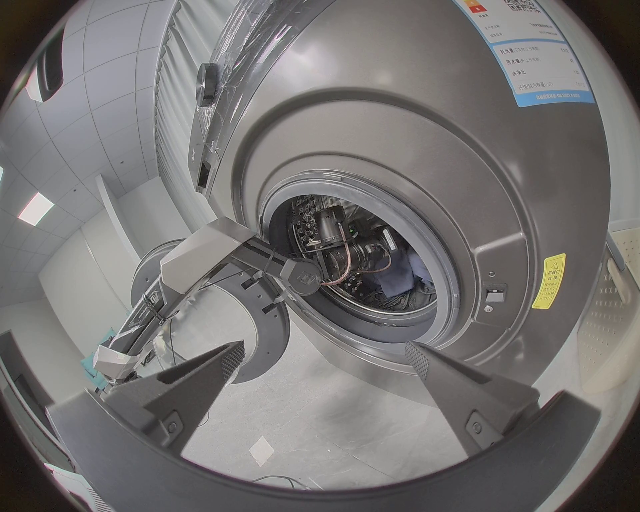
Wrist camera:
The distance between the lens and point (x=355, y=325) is 35.3 centimeters.
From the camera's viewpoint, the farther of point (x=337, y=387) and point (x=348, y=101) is point (x=337, y=387).
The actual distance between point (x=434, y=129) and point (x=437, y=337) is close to 22.0 centimeters.
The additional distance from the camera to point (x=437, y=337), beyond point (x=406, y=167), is 7.2 centimeters.
